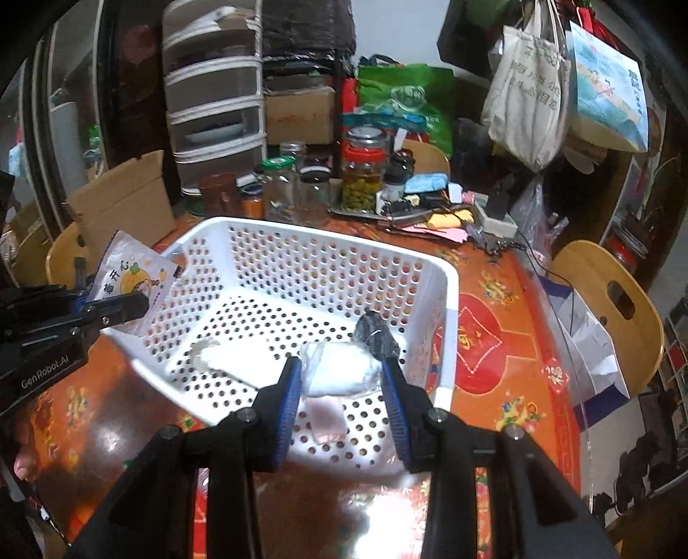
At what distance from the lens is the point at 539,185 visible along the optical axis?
21.93 inches

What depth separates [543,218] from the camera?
585 mm

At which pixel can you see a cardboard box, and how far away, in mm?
[125,201], 373 mm

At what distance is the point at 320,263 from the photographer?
30.1 cm

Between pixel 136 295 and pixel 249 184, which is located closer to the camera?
pixel 136 295

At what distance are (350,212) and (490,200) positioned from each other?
0.330m

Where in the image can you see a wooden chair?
(615, 301)

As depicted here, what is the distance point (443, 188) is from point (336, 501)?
0.608 meters

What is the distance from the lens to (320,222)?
0.521 m

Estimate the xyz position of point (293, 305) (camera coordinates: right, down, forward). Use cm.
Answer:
(-6.4, 1.3, 35.2)

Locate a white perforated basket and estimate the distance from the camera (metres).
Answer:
(446, 301), 0.204 metres

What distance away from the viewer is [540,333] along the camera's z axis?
1.092 feet

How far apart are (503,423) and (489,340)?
4.88 inches

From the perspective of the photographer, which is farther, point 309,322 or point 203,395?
point 309,322

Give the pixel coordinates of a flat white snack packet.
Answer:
(128, 268)

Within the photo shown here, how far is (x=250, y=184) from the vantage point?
1.716 ft

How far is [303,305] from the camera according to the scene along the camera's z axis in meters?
0.347

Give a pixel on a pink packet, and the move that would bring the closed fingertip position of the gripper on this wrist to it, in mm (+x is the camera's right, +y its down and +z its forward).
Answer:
(326, 419), offset (-14, 78, 96)

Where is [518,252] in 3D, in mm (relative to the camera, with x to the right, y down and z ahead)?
(403, -98, 497)

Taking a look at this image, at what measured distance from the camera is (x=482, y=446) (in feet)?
0.206

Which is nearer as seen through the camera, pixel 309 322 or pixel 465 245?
pixel 309 322

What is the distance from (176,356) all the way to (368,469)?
0.260 meters
